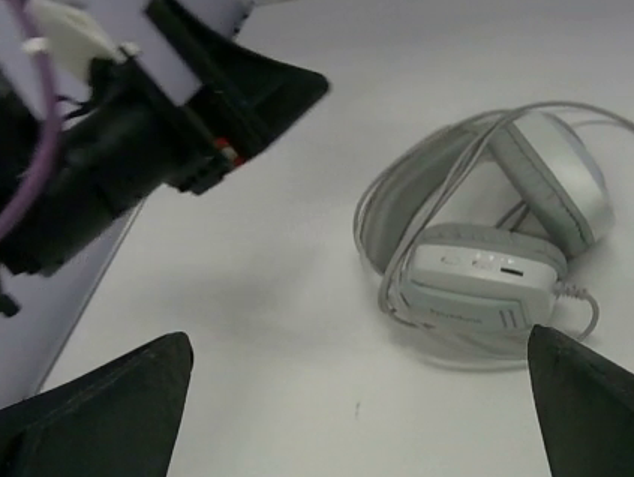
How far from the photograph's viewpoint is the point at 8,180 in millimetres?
307

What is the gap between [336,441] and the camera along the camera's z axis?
1.535 feet

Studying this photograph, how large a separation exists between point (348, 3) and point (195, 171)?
1.612 feet

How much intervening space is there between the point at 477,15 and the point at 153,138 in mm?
421

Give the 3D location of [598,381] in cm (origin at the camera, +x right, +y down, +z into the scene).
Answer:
(5.0, 2.5, 9.9)

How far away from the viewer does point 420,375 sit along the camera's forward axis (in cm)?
45.5

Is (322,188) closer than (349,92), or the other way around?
(322,188)

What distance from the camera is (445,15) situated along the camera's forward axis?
65.8 cm

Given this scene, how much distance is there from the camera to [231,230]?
0.674 m

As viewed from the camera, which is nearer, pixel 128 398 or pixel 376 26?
pixel 128 398

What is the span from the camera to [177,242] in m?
0.718

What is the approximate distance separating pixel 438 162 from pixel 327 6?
0.442 meters

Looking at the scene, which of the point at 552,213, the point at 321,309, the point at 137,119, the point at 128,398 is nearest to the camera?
the point at 128,398

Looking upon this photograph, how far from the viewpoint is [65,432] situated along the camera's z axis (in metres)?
0.094

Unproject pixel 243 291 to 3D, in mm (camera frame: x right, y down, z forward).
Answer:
(-73, 55, 614)

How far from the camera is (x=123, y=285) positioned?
28.98 inches

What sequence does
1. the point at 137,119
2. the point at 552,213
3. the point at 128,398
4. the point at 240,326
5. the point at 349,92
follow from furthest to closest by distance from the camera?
the point at 349,92 → the point at 240,326 → the point at 552,213 → the point at 137,119 → the point at 128,398

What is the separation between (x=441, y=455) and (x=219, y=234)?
1.215ft

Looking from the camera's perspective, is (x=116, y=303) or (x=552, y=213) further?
(x=116, y=303)

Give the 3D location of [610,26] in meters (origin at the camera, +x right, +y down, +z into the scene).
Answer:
(0.268, -0.194, 0.522)

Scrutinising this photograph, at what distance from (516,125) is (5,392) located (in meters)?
0.701

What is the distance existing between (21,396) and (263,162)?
43.7 cm

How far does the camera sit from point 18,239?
1.068 feet
